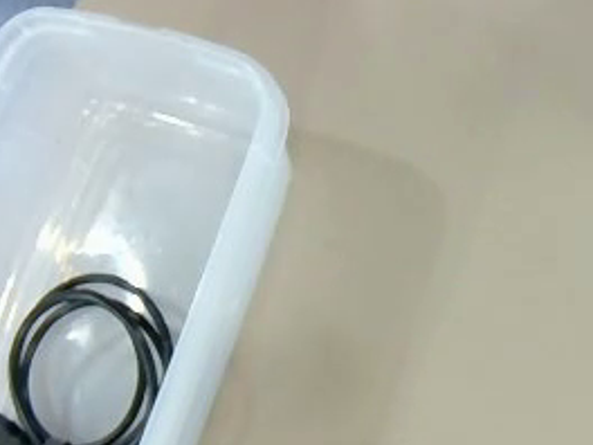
Can you tell me which is farther away, point 201,52 or point 108,387?
Point 108,387.

How much distance separates the camera from point 162,147? Answer in centimetres.
Approximately 56.8 centimetres.

Give me the range from the camera to point 239,401. Answer in centimetres.
Approximately 51.8 centimetres.

Camera distance of point 1,129? Answer in centimetres.
Approximately 51.7 centimetres.

Work out how far point 108,387 is from point 373,344. Answer in centimetres.
Approximately 17.9 centimetres.

